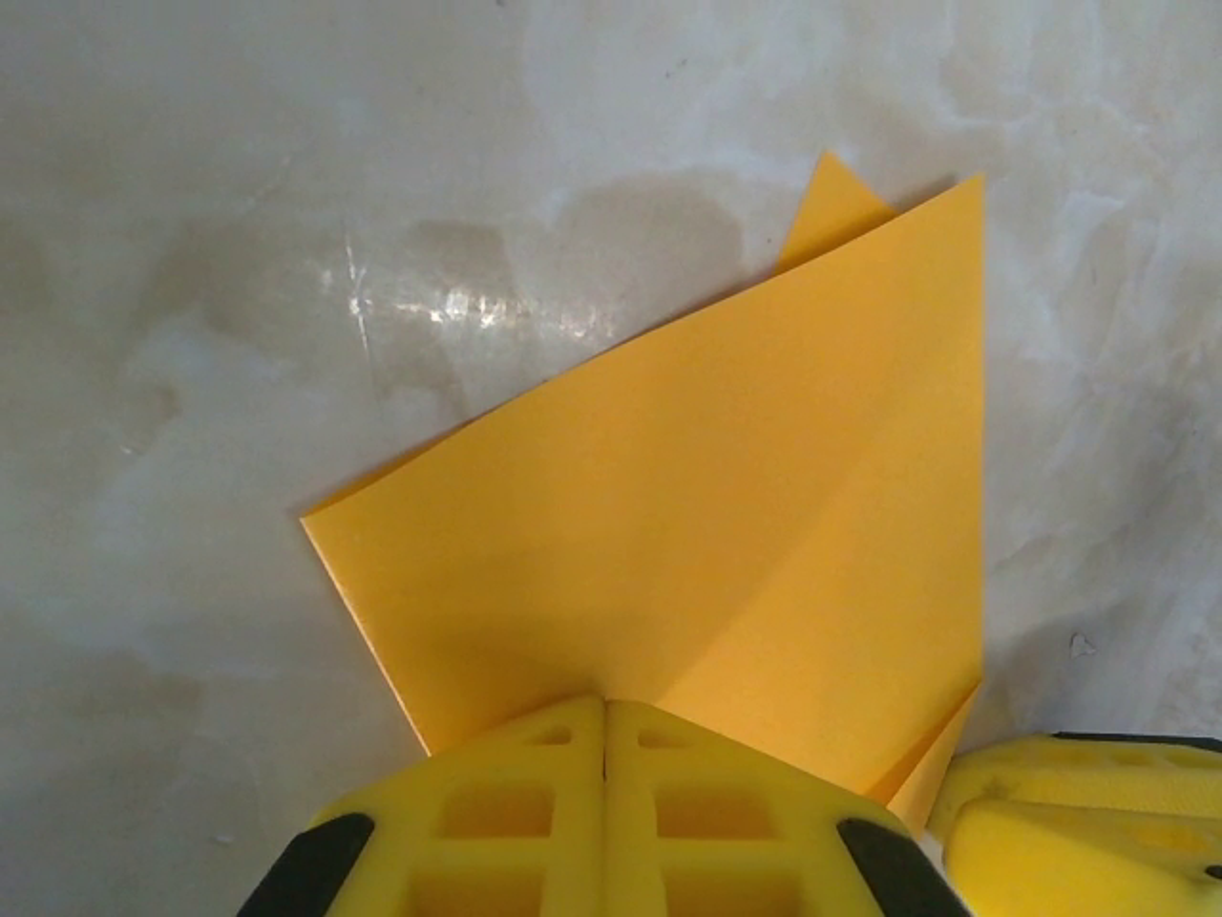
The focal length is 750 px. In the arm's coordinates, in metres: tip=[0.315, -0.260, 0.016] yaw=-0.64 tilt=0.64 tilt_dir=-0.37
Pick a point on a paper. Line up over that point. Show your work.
Paper: pixel (718, 526)
Spot straight below the gripper: (598, 733)
Gap right in the image ~ 0.018 m
Gap up in the image ~ 0.025 m
Image right, in the arm's axes = (cos(yaw), sin(yaw)) = (cos(-0.64), sin(-0.64)) = (0.802, -0.597)
Image up, in the arm's axes = (-sin(yaw), cos(yaw)) = (0.597, 0.802)
Move = gap right * image right + gap up * image up = 0.018 * (0.802, -0.597) + 0.025 * (0.597, 0.802) = (0.029, 0.009) m
New position = tip + move = (0.315, -0.260) + (0.029, 0.009) = (0.344, -0.251) m
Length of the move = sqrt(0.029**2 + 0.009**2) = 0.030 m
Lined up already (within 0.02 m)? 0.030 >= 0.02, so no
